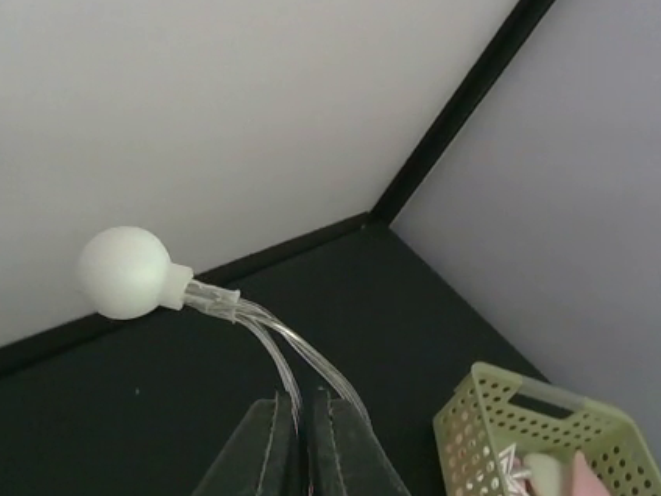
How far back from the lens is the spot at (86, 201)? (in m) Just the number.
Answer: 0.412
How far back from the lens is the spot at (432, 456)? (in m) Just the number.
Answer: 0.601
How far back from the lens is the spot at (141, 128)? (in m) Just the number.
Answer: 0.397
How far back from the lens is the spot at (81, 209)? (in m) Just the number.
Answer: 0.415
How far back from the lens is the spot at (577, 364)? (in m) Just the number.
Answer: 0.821
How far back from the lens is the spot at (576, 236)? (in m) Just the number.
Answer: 0.785
